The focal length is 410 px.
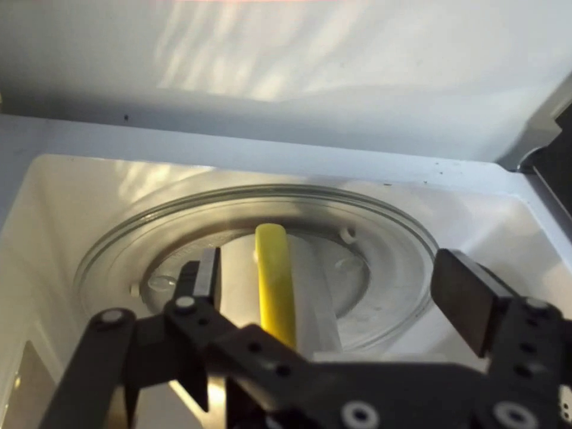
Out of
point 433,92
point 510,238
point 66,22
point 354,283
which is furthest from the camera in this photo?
point 354,283

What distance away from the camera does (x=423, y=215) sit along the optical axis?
0.874 ft

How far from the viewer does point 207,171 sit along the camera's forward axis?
21.8 centimetres

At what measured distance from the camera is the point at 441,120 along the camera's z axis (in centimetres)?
26.6

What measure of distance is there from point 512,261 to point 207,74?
8.60 inches

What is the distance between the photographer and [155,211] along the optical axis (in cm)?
22.0

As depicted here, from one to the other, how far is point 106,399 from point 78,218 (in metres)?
0.179

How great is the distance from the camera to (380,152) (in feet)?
0.859

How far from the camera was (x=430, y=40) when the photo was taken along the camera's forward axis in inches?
8.81

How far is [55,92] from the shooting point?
0.215 metres

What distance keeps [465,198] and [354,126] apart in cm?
7.9

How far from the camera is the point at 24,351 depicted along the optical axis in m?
0.200

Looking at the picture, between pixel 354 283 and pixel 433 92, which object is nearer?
pixel 433 92

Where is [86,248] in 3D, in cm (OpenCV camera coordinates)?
(-12.6, 2.1, 24.7)

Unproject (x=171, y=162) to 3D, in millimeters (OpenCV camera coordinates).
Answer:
(-61, -27, 211)

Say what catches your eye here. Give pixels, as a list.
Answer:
- yellow handle [276, 280]

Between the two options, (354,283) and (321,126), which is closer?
(321,126)

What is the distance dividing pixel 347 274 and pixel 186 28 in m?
0.196
